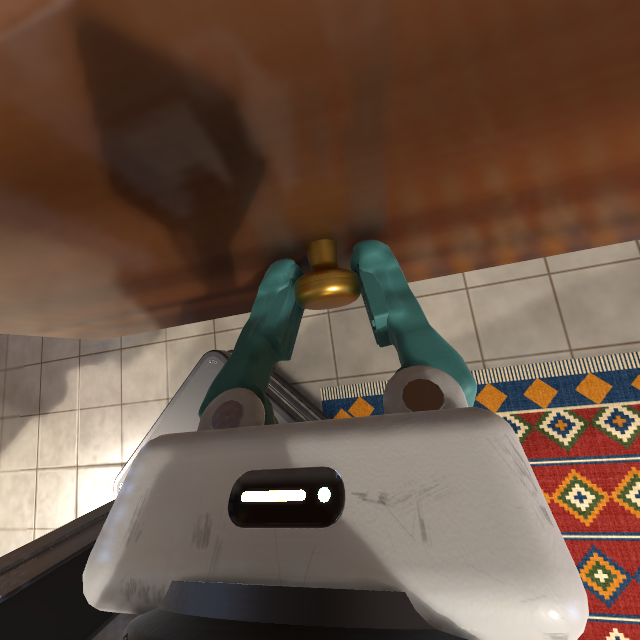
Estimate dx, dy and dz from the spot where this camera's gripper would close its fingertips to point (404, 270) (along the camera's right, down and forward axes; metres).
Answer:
(0.044, -0.007, 0.036)

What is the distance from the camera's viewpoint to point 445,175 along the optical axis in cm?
7.7

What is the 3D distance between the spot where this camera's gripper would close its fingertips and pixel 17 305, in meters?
0.151

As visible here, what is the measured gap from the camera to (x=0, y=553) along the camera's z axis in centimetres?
103.4

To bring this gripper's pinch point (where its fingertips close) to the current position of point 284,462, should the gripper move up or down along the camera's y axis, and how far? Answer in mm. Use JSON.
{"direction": "down", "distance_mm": 45}

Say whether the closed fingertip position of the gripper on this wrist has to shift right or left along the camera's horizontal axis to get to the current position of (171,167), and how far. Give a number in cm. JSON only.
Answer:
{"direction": "left", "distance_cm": 3.7}

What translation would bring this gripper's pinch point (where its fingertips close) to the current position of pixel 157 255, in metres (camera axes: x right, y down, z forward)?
(-0.064, -0.003, -0.019)

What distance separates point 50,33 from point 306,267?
101 millimetres

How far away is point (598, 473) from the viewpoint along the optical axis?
25.14 inches

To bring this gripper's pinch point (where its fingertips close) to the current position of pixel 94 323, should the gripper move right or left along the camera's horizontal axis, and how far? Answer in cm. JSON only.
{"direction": "left", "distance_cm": 15.4}

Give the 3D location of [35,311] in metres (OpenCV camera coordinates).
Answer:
(-0.149, -0.004, 0.145)

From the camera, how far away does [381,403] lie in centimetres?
77.4

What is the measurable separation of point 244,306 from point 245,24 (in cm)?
16.1

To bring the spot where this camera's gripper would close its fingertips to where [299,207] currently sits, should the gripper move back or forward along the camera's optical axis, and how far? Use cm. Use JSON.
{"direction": "back", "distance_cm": 3.8}

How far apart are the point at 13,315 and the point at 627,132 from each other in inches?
10.08

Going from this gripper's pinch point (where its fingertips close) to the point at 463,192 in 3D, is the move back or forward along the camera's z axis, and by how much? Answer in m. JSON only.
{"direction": "back", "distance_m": 0.034}

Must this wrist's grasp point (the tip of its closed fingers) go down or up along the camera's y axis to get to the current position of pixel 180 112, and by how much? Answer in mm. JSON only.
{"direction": "up", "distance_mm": 17}

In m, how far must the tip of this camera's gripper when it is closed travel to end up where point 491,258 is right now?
0.100

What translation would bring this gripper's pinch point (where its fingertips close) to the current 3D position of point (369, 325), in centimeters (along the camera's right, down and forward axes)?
(14.1, 3.7, 69.5)

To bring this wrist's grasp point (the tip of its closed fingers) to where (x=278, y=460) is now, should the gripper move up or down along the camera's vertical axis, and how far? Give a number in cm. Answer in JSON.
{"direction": "down", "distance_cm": 4.5}
